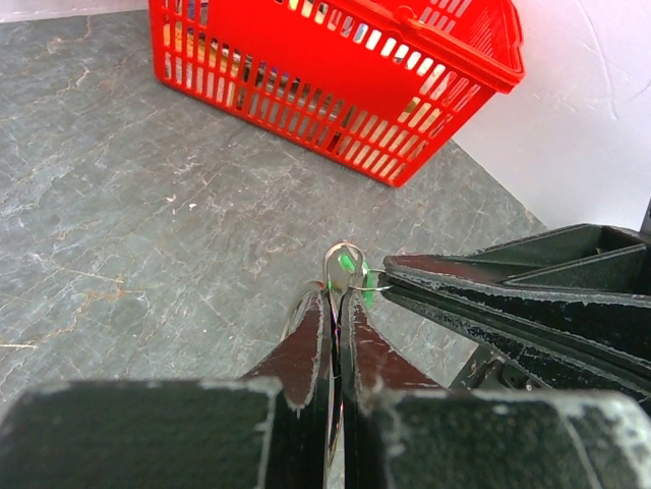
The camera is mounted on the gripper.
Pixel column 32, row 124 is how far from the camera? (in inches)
Looks like 19.7 inches.
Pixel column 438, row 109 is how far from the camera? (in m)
Depth: 0.535 metres.
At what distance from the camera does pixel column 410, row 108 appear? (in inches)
About 21.5 inches.
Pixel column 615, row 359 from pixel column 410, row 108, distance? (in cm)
That's roughly 48.7 centimetres.
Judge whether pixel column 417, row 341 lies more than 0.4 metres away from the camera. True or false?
true
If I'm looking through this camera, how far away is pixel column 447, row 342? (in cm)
Close to 53.6 centimetres.
